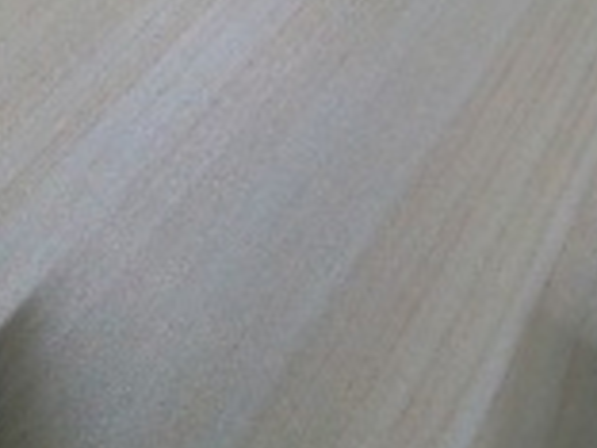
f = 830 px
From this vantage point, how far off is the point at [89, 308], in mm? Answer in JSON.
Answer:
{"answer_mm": 106}
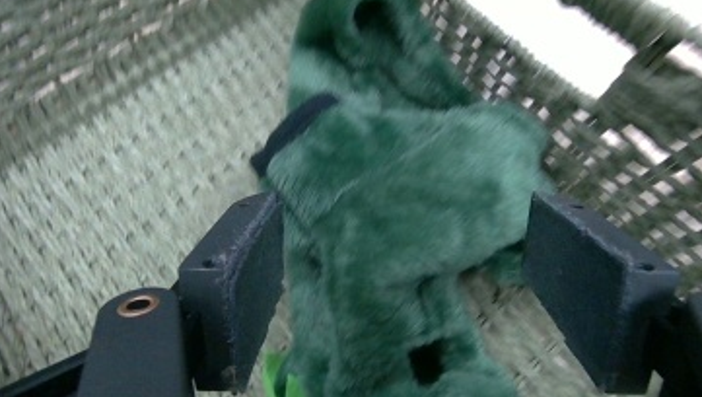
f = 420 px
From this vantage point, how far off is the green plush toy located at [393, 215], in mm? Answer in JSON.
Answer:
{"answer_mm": 151}
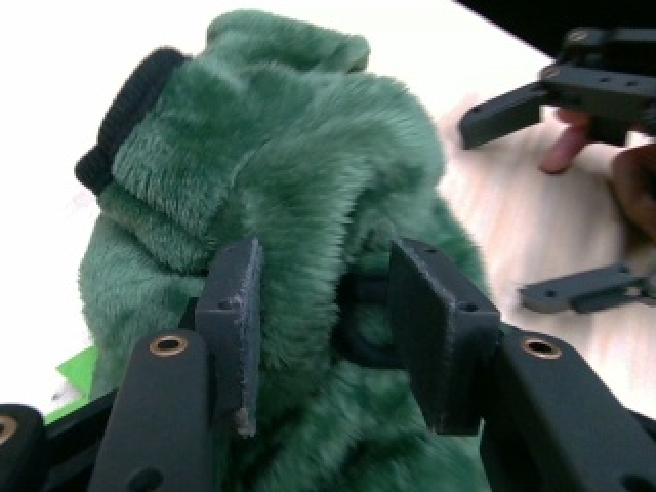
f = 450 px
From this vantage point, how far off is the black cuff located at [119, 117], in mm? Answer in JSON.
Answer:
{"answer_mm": 121}
